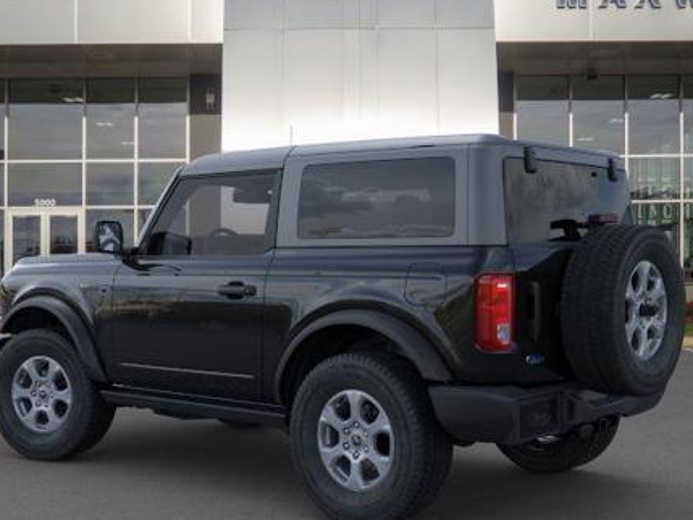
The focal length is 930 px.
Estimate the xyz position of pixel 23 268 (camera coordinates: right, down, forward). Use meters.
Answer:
(-2.23, 0.06, 6.46)

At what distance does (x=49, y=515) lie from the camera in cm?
487

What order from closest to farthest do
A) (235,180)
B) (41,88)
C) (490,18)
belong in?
1. (235,180)
2. (490,18)
3. (41,88)

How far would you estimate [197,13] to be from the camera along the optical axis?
1832cm

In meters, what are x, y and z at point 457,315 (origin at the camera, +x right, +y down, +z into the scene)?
(0.52, 0.26, 4.29)

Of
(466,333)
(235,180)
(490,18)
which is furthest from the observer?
(490,18)

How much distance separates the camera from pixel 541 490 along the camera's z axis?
17.6 feet

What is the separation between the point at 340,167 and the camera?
198 inches

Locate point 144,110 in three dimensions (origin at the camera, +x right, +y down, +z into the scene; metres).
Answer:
(-4.63, -3.43, 21.37)

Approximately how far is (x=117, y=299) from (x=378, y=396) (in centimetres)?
213

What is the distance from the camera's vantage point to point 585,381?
4451 mm

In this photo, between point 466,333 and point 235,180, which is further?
point 235,180

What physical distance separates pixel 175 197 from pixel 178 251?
329 mm

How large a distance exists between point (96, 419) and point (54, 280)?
3.17 feet

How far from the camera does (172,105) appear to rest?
2135 centimetres

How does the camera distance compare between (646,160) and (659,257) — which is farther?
(646,160)

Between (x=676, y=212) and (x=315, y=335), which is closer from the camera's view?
(x=315, y=335)

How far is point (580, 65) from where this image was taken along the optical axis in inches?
824

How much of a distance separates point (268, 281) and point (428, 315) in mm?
1057

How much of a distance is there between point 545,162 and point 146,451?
3.55 meters

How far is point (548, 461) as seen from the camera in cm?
567

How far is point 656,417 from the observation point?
793 centimetres

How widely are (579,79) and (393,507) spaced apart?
1900cm
